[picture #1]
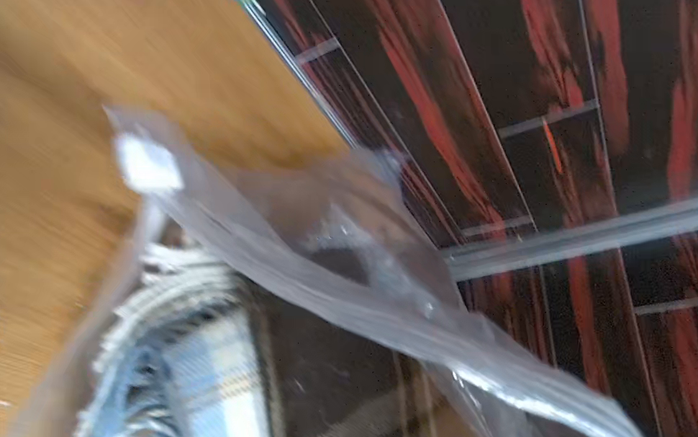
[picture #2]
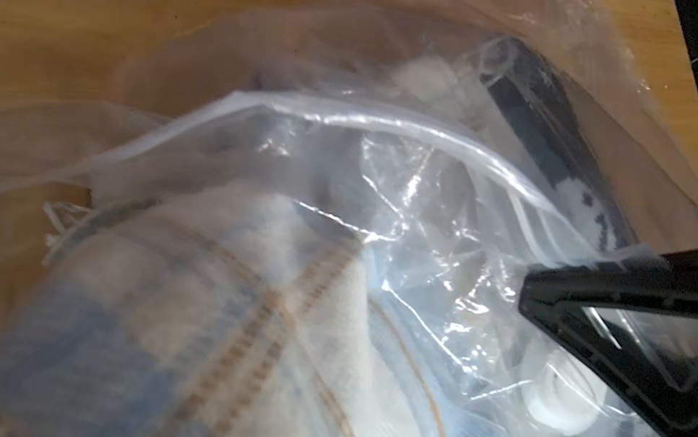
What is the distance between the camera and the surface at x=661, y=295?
Depth: 17.1 cm.
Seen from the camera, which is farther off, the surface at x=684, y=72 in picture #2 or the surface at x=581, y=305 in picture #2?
I think the surface at x=684, y=72 in picture #2.
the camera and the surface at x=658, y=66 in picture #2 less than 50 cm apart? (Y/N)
N.
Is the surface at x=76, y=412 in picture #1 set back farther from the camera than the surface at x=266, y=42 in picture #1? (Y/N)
N.
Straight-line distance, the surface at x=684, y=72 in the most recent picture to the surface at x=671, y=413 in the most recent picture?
About 63.0 cm, straight-line.
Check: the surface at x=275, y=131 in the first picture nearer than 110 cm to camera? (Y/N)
Y.
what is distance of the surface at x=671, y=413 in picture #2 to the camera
About 16.9 cm.
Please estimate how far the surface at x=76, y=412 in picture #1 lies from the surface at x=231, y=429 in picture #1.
8.3 cm or so.
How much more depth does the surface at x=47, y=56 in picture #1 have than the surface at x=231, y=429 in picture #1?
Around 4.3 cm deeper.
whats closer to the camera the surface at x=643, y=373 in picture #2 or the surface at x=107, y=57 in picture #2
The surface at x=643, y=373 in picture #2 is nearer the lens.
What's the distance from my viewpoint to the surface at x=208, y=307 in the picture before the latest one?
Looks like 24.6 cm.
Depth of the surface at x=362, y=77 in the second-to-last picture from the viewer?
The camera is 63.0 cm from the surface at x=362, y=77 in the second-to-last picture.
